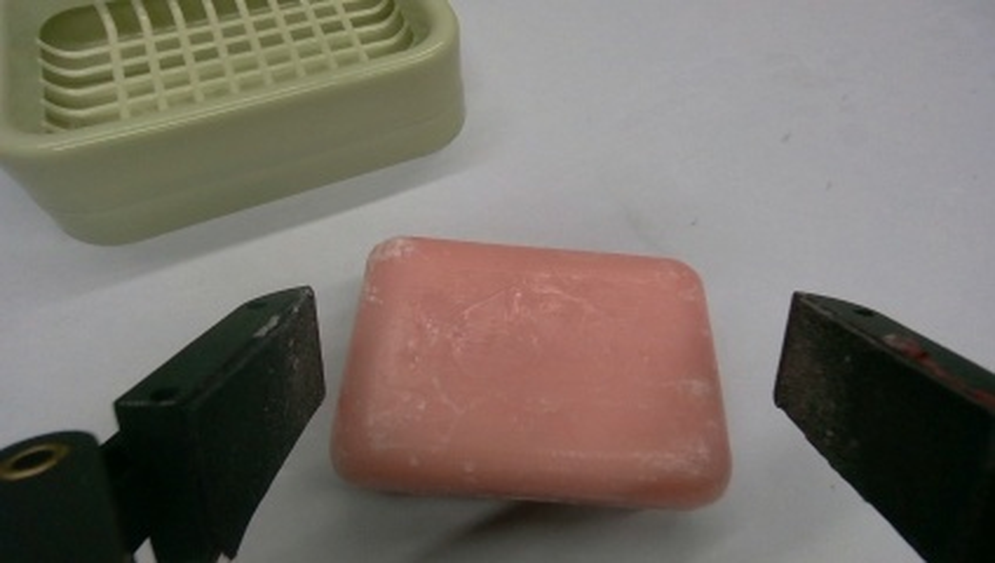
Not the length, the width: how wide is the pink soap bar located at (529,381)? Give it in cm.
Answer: 5.1 cm
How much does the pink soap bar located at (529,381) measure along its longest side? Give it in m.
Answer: 0.073 m
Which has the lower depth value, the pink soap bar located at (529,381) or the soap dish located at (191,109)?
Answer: The pink soap bar
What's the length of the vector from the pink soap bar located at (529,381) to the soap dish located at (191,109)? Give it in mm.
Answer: 103 mm
